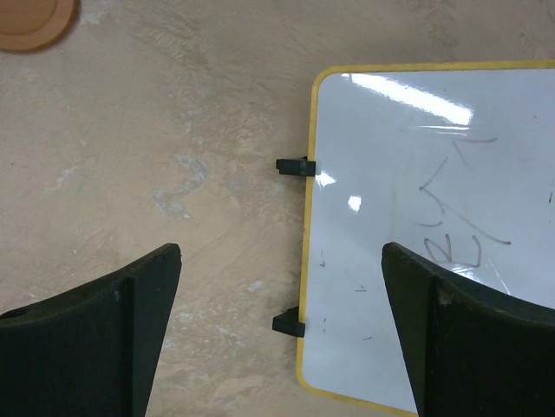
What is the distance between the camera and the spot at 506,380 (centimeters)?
6.8
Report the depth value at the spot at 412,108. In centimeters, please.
26.4
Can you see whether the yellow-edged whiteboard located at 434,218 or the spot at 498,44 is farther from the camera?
spot at 498,44
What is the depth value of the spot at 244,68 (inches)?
11.6
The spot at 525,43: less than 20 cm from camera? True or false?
false
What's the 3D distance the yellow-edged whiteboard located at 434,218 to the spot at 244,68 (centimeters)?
20.3
